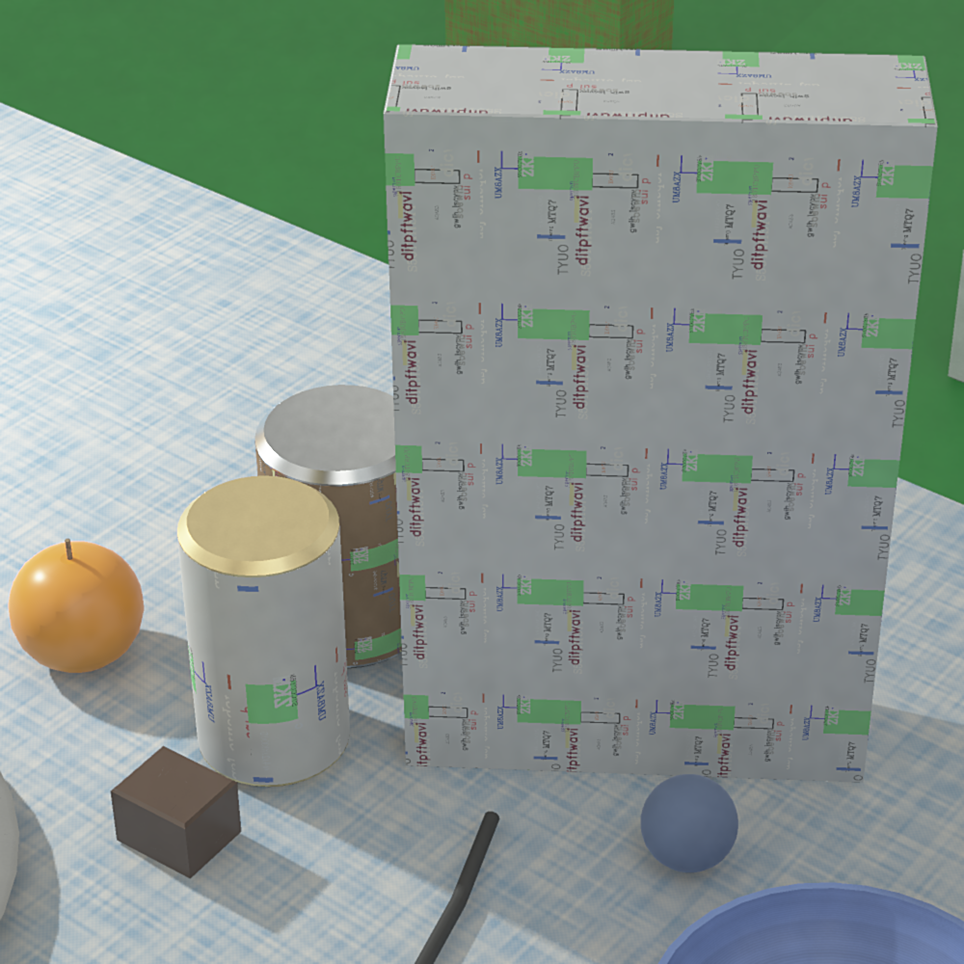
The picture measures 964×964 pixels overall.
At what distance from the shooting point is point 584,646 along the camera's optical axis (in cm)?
102.5

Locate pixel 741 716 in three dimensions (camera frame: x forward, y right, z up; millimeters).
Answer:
(1042, 109, -98)

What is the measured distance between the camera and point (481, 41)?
2779 millimetres

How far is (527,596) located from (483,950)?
14.2 cm

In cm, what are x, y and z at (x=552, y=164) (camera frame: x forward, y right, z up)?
(89.3, 2.5, 11.4)

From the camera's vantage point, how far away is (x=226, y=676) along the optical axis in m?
1.024

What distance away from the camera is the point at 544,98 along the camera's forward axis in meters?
0.892

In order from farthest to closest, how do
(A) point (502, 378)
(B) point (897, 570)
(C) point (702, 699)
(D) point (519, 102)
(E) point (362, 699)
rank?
1. (B) point (897, 570)
2. (E) point (362, 699)
3. (C) point (702, 699)
4. (A) point (502, 378)
5. (D) point (519, 102)

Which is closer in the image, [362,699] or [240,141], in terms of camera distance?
[362,699]

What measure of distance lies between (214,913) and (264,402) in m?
0.365

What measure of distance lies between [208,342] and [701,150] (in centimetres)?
51.1

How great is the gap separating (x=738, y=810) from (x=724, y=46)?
2.073m

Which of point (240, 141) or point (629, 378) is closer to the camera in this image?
point (629, 378)

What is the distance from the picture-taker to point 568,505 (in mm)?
983

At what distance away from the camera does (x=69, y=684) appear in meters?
1.116

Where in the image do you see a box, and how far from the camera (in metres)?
(650, 400), 0.951 metres

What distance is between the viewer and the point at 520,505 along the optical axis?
98.4cm

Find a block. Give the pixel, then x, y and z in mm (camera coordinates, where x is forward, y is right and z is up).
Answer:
[176, 811], at (1006, -123, -133)

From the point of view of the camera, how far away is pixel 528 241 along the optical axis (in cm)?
91.3
